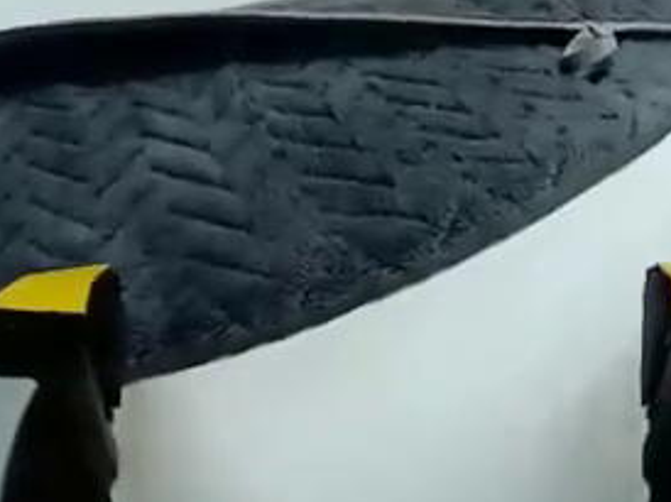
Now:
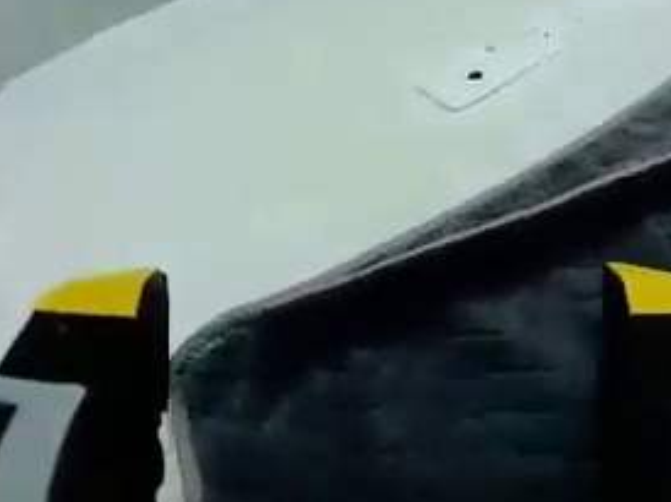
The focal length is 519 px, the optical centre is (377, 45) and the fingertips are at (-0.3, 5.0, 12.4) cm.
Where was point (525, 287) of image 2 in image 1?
[114, 88]
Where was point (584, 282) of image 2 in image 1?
[152, 96]
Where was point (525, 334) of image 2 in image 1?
[87, 118]
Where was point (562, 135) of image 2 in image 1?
[231, 1]
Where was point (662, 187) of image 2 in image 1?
[252, 40]
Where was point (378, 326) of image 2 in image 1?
[3, 87]
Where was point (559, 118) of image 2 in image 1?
out of view
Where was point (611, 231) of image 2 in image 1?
[193, 64]
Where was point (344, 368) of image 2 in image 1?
out of view
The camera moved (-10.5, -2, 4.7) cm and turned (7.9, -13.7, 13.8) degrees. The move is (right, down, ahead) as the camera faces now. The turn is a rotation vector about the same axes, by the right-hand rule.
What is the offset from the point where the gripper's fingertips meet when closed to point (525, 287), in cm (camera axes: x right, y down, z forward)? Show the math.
Same point in image 1: (114, 88)
Lens distortion: too large to triangulate
Estimated depth ≈ 16.2 cm
Right of the camera ≈ 5.2 cm
Down from the camera ≈ 8.5 cm
Offset = (right, down, depth) − fingertips = (5.2, 8.5, 16.2) − (-0.3, 5.0, 12.4) = (5.5, 3.5, 3.8) cm
Would the fingertips close on that exact spot? no
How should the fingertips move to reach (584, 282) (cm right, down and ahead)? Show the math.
Same point in image 1: (152, 96)
Lens distortion: too large to triangulate
Estimated depth ≈ 15.6 cm
Right of the camera ≈ 7.2 cm
Down from the camera ≈ 8.2 cm
Offset = (right, down, depth) − fingertips = (7.2, 8.2, 15.6) − (-0.3, 5.0, 12.4) = (7.5, 3.2, 3.2) cm
Would the fingertips close on that exact spot? no
